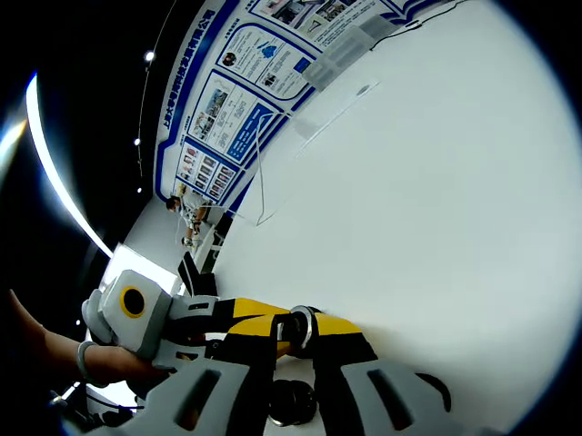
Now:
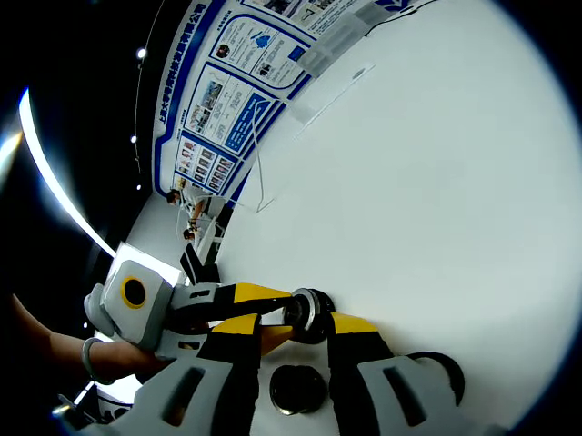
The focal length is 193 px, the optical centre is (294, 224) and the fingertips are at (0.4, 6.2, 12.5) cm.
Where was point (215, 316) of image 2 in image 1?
[214, 328]
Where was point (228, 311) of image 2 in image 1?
[227, 324]
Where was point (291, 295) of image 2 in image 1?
[289, 312]
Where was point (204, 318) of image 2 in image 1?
[202, 330]
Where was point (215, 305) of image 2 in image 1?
[213, 318]
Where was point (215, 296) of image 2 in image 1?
[213, 309]
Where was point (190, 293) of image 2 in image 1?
[189, 305]
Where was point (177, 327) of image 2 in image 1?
[175, 337]
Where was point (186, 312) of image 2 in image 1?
[185, 323]
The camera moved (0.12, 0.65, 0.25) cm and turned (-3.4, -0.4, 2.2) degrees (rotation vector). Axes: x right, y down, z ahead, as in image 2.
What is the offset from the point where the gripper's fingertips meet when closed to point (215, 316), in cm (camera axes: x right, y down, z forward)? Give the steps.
Match in image 1: (214, 328)
Lens distortion: too large to triangulate
Estimated depth: about 15.0 cm
Right of the camera: about -7.1 cm
Down from the camera: about 8.3 cm
From the fingertips = (right, down, depth) - fingertips = (-7.1, 8.3, 15.0) - (0.4, 6.2, 12.5) = (-7.5, 2.1, 2.5) cm
Between the fingers? no
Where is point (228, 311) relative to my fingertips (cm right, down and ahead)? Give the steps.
Match in image 1: (227, 324)
Lens distortion: too large to triangulate
Estimated depth: about 14.3 cm
Right of the camera: about -5.5 cm
Down from the camera: about 7.3 cm
From the fingertips = (right, down, depth) - fingertips = (-5.5, 7.3, 14.3) - (0.4, 6.2, 12.5) = (-5.9, 1.1, 1.8) cm
Between the fingers? no
